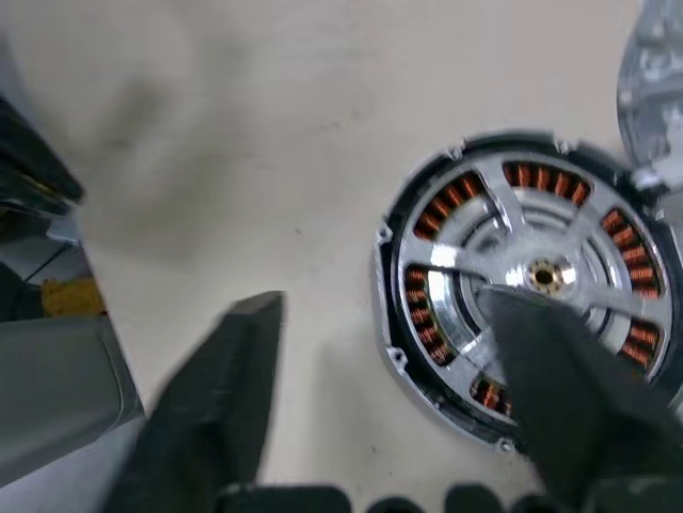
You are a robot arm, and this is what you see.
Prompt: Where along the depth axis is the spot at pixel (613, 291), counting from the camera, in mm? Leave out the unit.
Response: 120

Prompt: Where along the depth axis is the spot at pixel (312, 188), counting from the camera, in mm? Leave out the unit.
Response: 158

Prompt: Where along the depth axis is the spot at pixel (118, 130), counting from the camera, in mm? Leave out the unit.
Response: 160

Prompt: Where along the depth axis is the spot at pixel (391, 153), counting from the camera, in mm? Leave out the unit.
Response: 163

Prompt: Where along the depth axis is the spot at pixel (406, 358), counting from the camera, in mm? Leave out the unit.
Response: 123

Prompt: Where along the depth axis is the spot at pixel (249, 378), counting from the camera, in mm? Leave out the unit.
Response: 73

